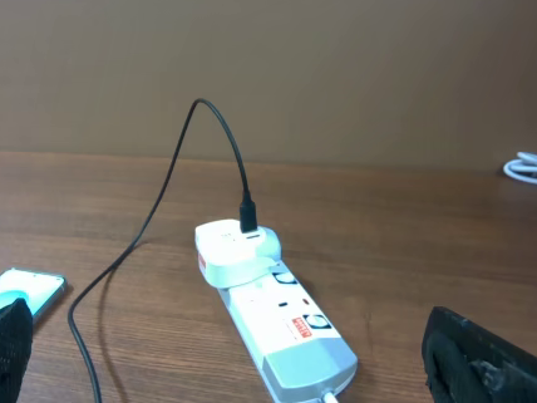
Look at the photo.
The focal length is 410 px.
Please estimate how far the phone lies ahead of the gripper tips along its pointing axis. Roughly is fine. 224 mm
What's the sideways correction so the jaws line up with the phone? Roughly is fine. Left 178 mm
